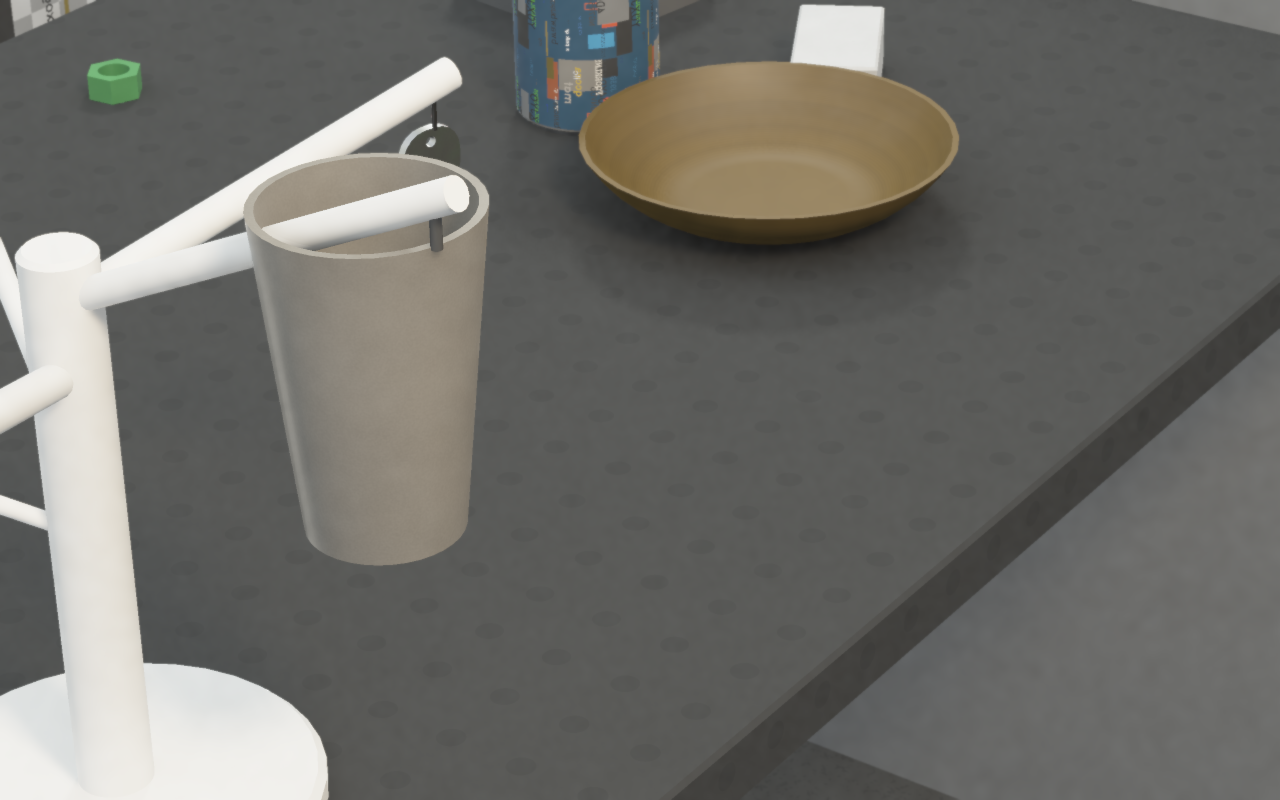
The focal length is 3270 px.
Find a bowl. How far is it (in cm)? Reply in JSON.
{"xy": [768, 149], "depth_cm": 162.8}
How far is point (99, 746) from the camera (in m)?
1.131
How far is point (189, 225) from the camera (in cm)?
108.0
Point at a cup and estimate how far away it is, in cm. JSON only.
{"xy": [374, 358], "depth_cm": 97.8}
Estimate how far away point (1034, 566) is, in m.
2.285
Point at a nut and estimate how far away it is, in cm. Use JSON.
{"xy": [114, 81], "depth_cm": 169.6}
